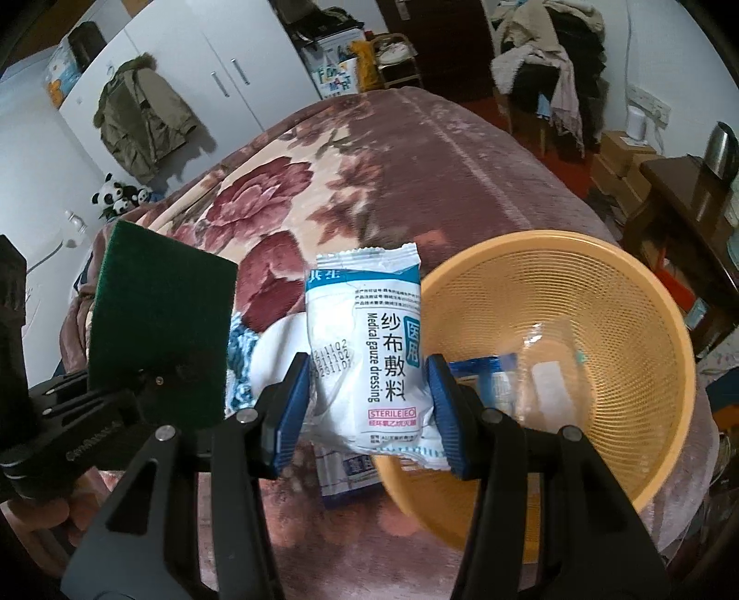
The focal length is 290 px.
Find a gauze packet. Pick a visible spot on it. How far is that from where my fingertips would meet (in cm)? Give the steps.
Where the fingertips would meet: at (367, 372), depth ≈ 12.9 cm
Gauze packet: at (370, 351), depth ≈ 10.4 cm
Forward = object depth − fingertip depth = 10.4 − 12.9 = -2.5 cm
Right of the fingertips ≈ 0.1 cm
Down from the fingertips ≈ -1.5 cm
Straight-line distance = √(forward² + right² + down²) = √((-2.5)² + 0.1² + (-1.5)²) = 2.9 cm
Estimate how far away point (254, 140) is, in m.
0.959
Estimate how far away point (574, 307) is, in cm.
23.7
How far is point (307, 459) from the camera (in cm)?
29.7
